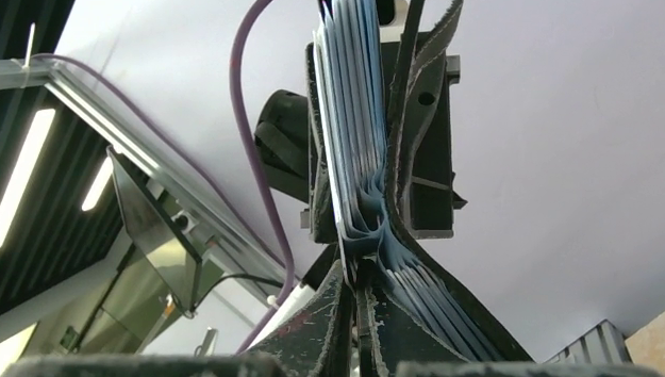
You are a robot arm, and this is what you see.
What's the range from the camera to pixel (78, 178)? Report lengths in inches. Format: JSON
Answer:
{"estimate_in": 135.3}
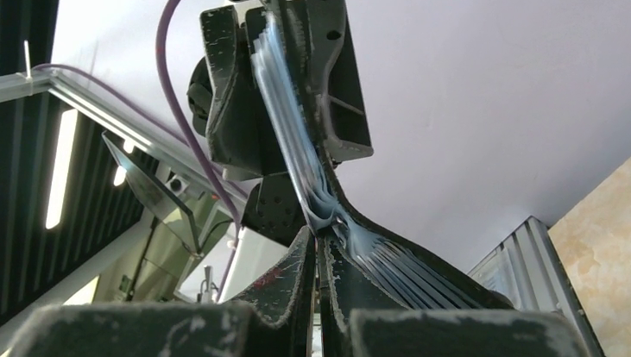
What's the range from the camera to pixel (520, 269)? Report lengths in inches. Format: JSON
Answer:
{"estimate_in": 22.3}
